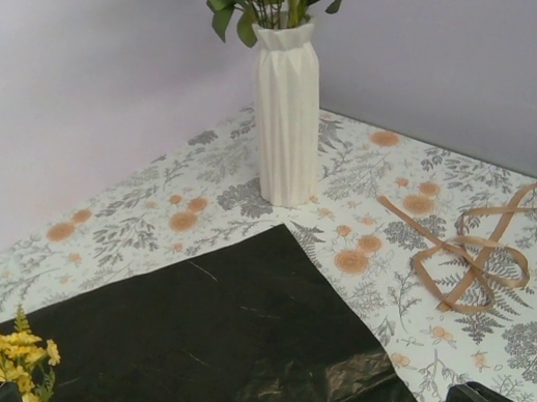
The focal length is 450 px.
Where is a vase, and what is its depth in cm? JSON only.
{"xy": [287, 63], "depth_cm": 50.1}
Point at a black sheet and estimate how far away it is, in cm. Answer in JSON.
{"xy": [232, 393], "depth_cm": 43.7}
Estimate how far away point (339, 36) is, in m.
0.813
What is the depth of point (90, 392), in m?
0.457
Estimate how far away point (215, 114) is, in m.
0.826
